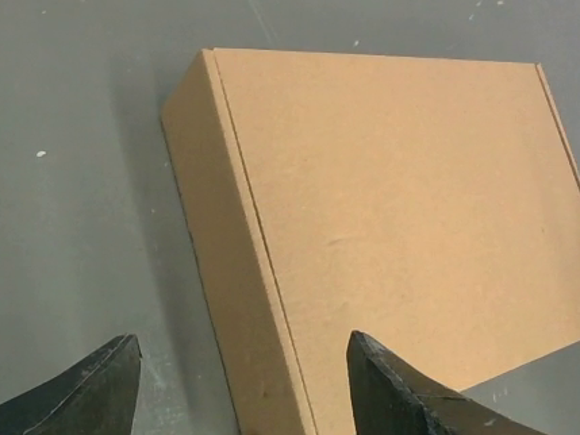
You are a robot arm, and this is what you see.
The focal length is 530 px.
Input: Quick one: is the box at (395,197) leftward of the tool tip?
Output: No
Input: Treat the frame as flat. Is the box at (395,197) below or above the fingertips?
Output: Above
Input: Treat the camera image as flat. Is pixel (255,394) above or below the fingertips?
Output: Below
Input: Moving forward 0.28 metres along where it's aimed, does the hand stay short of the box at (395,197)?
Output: No
